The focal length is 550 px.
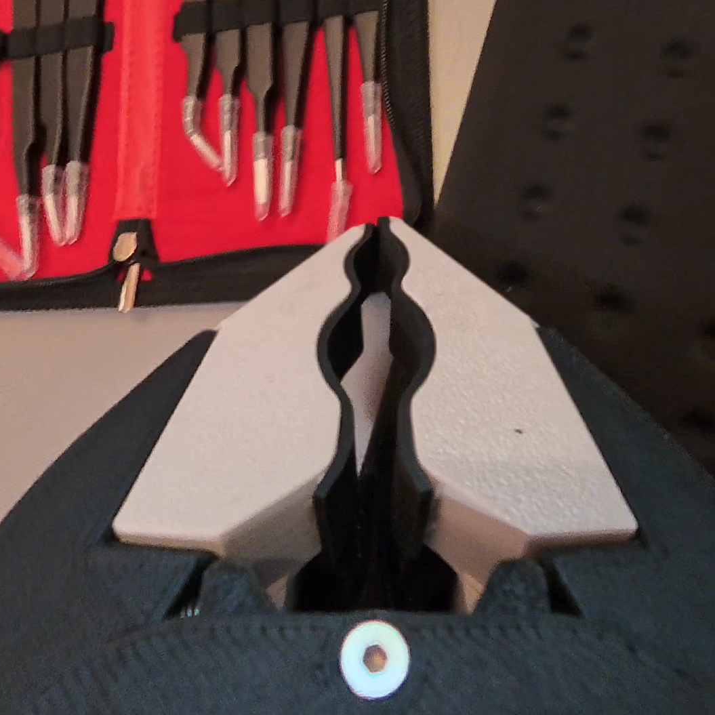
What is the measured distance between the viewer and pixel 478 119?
14.1 centimetres

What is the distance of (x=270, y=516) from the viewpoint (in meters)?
0.07

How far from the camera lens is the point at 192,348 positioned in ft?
0.30

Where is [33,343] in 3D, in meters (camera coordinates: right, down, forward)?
(-0.107, -0.007, 0.188)

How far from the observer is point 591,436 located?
76 mm

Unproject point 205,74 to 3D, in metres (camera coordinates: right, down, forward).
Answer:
(-0.048, -0.092, 0.166)

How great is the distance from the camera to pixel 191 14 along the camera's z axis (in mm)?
163

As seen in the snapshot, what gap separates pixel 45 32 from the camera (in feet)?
0.58

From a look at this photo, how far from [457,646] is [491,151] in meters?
0.12

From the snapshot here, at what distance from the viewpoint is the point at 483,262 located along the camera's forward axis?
0.449 feet

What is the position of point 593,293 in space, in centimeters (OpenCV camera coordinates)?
(5.8, -1.7, 12.9)

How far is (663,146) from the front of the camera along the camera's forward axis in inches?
4.86

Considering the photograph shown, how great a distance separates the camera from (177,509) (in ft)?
0.23
